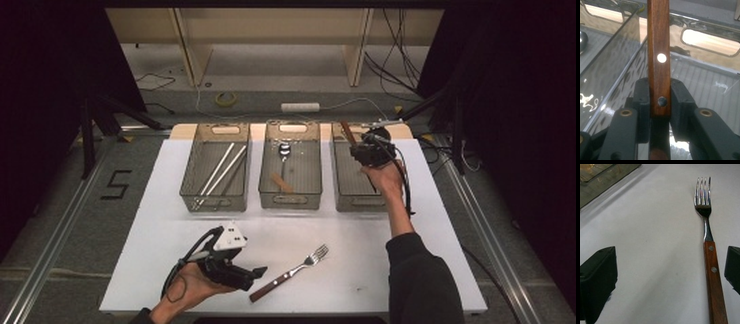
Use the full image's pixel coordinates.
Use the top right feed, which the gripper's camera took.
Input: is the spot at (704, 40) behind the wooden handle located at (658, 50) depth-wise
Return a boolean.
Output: True
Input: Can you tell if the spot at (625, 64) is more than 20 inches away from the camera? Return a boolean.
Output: False
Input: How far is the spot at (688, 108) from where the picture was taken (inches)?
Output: Close to 3.0 inches.
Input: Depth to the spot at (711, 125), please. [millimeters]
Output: 63 millimeters from the camera.
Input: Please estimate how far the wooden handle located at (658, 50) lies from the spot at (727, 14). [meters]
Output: roughly 1.668 meters
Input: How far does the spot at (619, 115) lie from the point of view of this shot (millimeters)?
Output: The depth is 66 millimeters.
